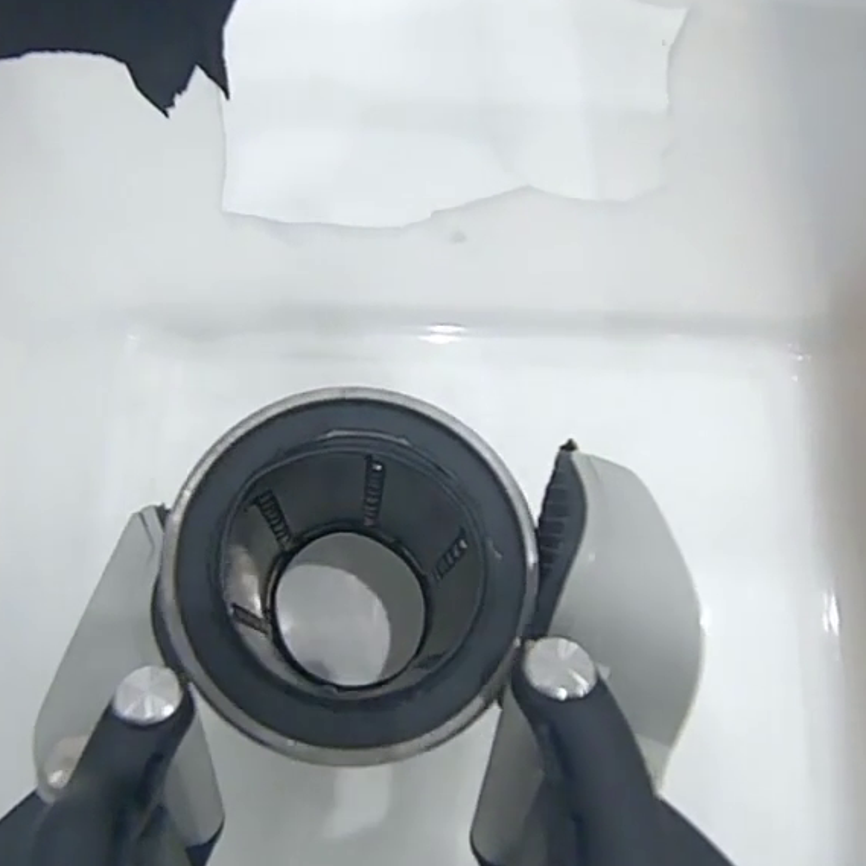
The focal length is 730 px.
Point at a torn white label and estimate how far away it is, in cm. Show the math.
Location: (388, 95)
Opposite edges: (232, 87), (666, 112)
Apparent size = sqrt((666 - 232)^2 + (112 - 87)^2) = 435 px
True size ≈ 7.0 cm
Distance = focal length * true size / apparent size = 730 * 7.0 / 435 = 11.7 cm
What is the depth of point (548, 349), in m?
0.180
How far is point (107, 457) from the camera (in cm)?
17.2
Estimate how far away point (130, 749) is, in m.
0.082
